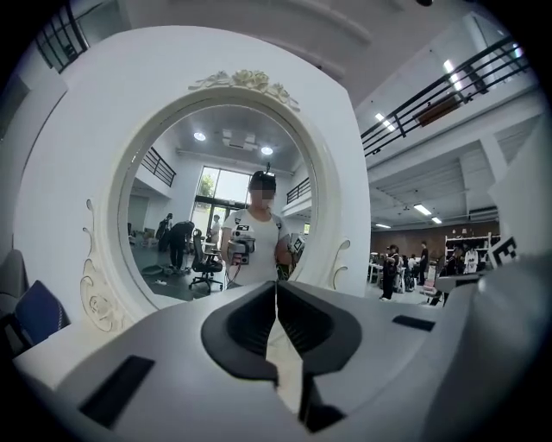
* **distance camera to the spot at pixel [329, 294]:** 7.9 centimeters
* **lens-to-spot at pixel [321, 188] distance:** 28.1 centimeters
* **dist the spot at pixel [387, 158] to the spot at pixel [384, 185]:** 62.0 centimeters
* **the spot at pixel [311, 216] depth (from camera):** 28.4 centimeters
